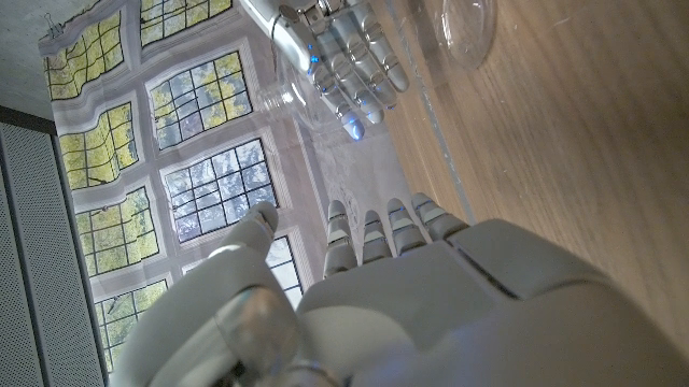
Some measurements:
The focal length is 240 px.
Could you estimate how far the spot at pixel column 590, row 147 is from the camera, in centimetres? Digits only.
12.2
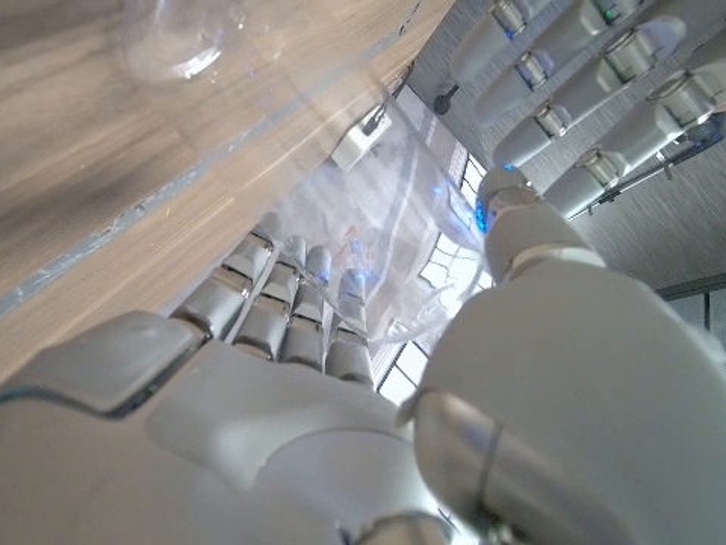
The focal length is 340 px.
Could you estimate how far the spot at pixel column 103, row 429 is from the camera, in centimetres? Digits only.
4.9
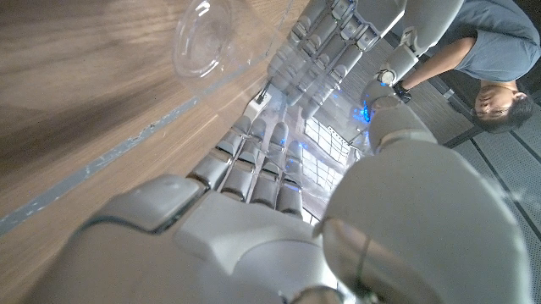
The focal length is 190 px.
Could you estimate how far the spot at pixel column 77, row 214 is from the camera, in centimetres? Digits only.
19.8
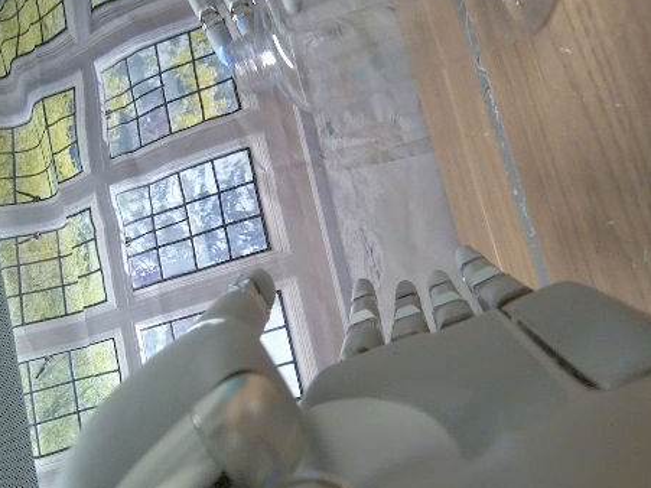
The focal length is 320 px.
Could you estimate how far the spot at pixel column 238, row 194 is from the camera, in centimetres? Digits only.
55.9
